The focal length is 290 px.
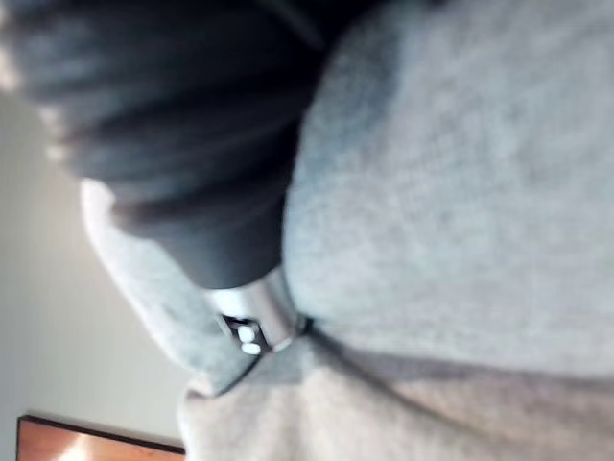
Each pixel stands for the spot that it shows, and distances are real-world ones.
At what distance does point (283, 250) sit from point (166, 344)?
60mm

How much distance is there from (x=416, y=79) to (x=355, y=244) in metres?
0.04

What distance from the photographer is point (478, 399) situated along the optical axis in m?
0.07

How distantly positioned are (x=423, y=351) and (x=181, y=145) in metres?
0.07

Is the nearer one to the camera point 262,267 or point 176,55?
point 176,55

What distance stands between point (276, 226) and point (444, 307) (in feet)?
0.15

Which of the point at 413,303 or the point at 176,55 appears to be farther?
the point at 413,303

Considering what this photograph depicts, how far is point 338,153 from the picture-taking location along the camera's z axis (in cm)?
6.3

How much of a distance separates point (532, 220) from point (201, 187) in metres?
0.06

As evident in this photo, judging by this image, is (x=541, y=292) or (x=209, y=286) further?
(x=209, y=286)

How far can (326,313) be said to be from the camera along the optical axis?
84mm

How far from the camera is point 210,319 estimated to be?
9.8 centimetres

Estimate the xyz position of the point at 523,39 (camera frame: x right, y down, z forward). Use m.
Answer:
(0.034, -0.030, 0.043)

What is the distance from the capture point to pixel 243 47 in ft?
0.17

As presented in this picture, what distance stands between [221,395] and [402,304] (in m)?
0.07

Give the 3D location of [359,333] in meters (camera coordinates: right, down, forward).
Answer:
(0.017, 0.026, 0.082)

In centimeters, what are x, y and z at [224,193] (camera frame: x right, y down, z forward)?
(-1.6, -1.0, 6.1)

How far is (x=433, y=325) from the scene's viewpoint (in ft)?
0.23

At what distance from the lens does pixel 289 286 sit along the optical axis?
0.09 m

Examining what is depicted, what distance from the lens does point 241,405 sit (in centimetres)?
9.7

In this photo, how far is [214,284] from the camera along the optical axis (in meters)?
0.08
